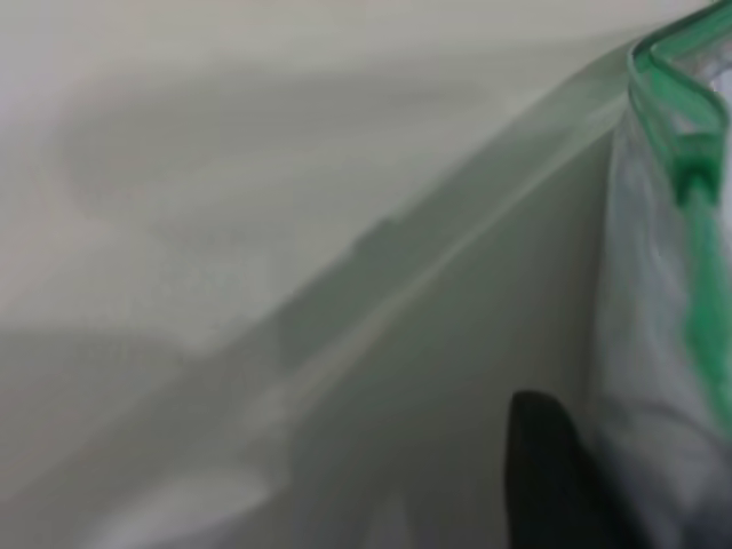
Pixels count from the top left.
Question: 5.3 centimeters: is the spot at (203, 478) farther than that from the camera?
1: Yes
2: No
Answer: 1

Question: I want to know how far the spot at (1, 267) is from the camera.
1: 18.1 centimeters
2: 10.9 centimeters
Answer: 2

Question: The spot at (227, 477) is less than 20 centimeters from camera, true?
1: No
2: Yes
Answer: 2

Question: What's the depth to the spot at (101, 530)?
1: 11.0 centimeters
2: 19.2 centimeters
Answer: 1

